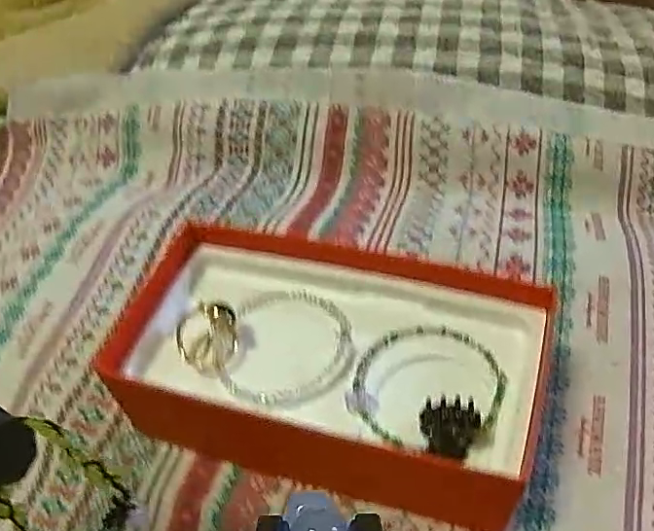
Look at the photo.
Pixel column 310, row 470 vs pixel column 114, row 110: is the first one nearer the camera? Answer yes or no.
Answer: Yes
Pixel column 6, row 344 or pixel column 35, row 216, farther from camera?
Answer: pixel column 35, row 216
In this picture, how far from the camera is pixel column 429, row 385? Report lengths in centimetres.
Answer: 24.2
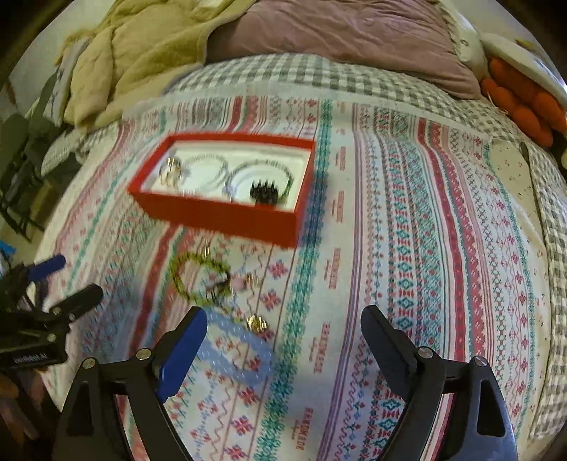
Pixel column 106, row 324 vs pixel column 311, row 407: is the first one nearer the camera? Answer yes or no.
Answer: No
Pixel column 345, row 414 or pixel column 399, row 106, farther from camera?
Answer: pixel column 399, row 106
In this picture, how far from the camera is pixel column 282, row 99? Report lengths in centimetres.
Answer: 29.1
